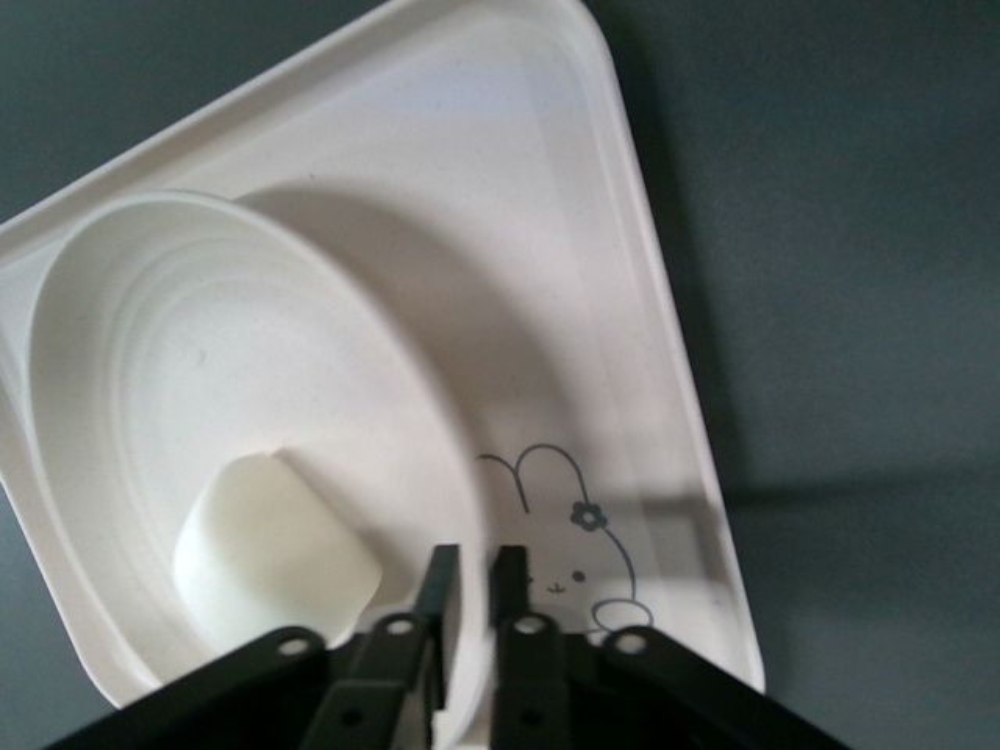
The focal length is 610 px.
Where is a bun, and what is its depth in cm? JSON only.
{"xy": [275, 549], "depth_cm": 17.5}
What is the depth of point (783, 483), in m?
0.156
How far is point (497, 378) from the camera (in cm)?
17.6
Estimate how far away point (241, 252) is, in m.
0.180
